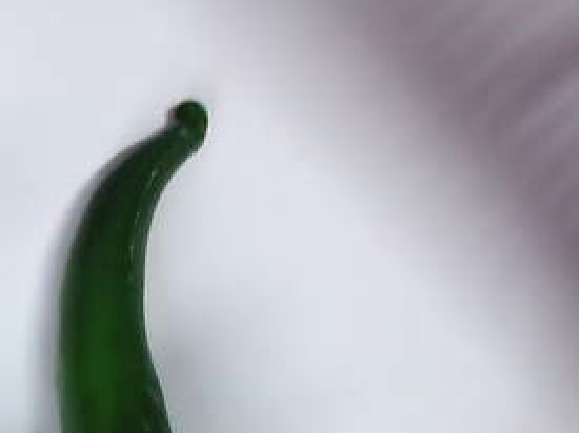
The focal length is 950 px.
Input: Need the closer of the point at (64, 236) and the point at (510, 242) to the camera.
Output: point at (64, 236)
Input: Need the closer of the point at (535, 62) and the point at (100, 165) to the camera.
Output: point at (100, 165)
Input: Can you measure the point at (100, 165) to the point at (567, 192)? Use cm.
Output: 15
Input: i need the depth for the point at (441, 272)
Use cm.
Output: 30
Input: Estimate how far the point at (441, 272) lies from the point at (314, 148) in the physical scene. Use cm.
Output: 5
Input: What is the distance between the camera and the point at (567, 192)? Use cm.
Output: 32
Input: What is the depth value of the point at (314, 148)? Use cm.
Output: 30
